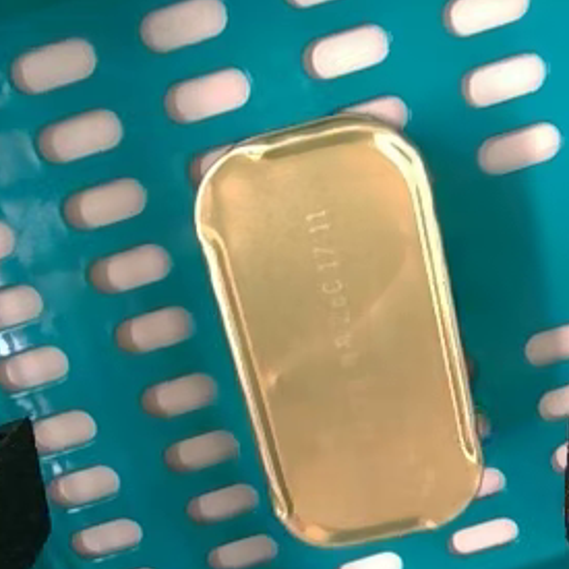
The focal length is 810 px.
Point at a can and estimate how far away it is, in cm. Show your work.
Position in the image: (342, 330)
Edges: (293, 128), (395, 536)
Apparent size = √((395 - 293)² + (536 - 128)²) = 421 px
True size ≈ 9.1 cm
Depth = focal length · true size / apparent size = 810 · 9.1 / 421 = 17.5 cm
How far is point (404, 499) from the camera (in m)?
0.182
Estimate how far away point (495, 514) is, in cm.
24.2
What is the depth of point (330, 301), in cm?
16.6
